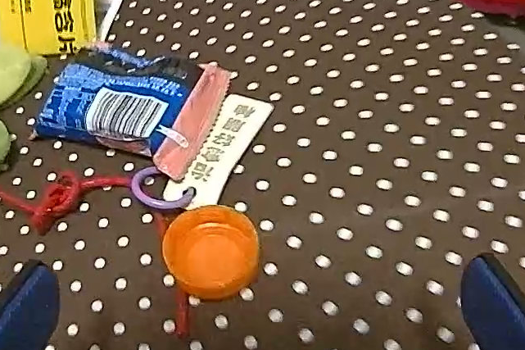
With a dark bar growing down from the image's top, would the blue packet located at [119, 98] stay uncovered longer than the orange cap located at [211, 252]?

no

Which way should the wrist shift in the image, right or left, to go from hovering above the blue packet located at [119, 98] to hovering above the orange cap located at [211, 252]?

right

In photo terms, if a rope tied to the yellow box located at [38, 0] is pulled rightwards, does the yellow box located at [38, 0] move toward the centre or away from the centre?

toward the centre

If the image were flipped top to bottom before planning, on which side, left or right, would the blue packet located at [119, 98] appear?

left

In an unaltered print of this photo, which half, right or left, should you tell a friend to check for the part of the yellow box located at [38, 0]?

left

